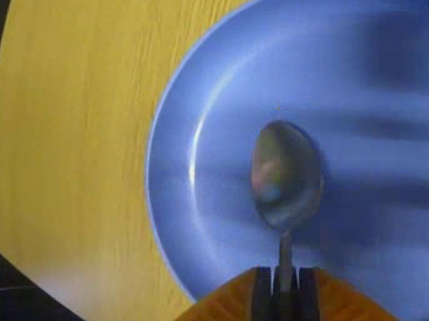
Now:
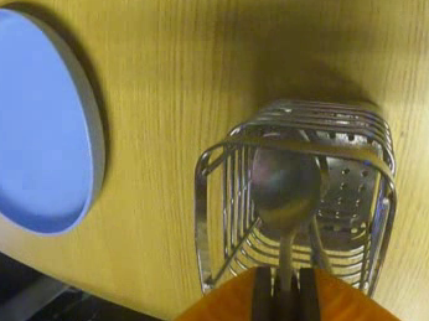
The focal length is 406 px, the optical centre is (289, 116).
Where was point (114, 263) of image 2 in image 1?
out of view
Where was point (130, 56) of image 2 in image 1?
out of view
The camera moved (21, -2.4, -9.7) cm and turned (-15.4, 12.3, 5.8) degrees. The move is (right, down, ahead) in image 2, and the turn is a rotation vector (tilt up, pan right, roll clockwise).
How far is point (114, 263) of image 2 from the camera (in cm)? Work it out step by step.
Match in image 1: out of view, so can't triangulate
Depth ≈ 32.9 cm
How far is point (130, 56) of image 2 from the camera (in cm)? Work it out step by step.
Match in image 1: out of view, so can't triangulate
Depth ≈ 26.2 cm
